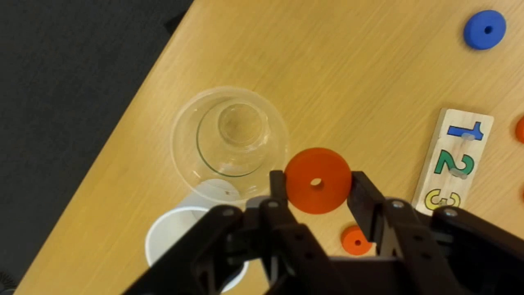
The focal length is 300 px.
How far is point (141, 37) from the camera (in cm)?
129.0
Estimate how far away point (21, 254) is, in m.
1.574
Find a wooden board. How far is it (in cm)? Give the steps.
Location: (463, 128)
Edge pixels: (427, 155), (475, 171)
Size in the image = sqrt((475 - 427)^2 + (171 - 155)^2) = 51 px
Physical size: about 5.7 cm
Depth = focal length * physical size / size in the image = 300 * 5.7 / 51 = 33.5 cm
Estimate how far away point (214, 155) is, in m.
0.350
